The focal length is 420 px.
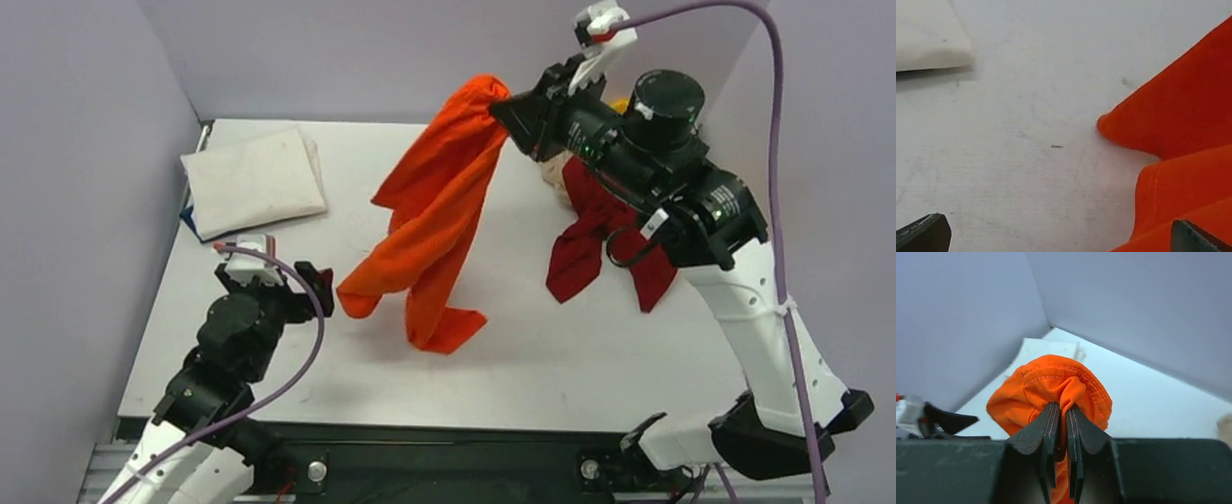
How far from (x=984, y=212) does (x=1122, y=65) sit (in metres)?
0.247

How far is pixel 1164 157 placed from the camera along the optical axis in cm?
41.9

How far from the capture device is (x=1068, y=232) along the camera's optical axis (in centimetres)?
37.3

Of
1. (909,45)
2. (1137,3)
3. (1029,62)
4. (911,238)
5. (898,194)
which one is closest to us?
(911,238)

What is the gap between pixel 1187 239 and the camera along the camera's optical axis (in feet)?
0.407

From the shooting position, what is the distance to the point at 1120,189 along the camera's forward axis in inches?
16.11

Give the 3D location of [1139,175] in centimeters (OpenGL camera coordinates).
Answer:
(7.1, -4.7, -38.6)

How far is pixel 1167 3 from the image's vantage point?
1.945ft

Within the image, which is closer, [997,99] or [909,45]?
[909,45]

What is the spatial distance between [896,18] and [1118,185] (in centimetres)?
26.7

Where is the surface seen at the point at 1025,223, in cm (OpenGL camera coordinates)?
(-3.4, -8.9, -36.9)

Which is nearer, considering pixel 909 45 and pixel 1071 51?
pixel 909 45

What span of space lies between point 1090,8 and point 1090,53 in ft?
0.254

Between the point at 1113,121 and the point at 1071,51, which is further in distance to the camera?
the point at 1071,51

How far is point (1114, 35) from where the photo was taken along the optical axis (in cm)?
53.5

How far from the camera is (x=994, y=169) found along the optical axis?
395 millimetres

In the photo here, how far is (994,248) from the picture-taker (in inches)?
13.82

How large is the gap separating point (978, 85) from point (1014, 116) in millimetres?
52

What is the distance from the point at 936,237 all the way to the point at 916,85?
324 millimetres

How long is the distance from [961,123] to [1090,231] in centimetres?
16.5

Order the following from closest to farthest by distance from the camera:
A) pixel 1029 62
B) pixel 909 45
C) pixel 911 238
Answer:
1. pixel 911 238
2. pixel 909 45
3. pixel 1029 62

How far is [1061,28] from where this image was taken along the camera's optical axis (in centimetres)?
52.3

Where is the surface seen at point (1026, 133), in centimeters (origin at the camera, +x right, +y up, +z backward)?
(-3.7, -0.8, -42.6)
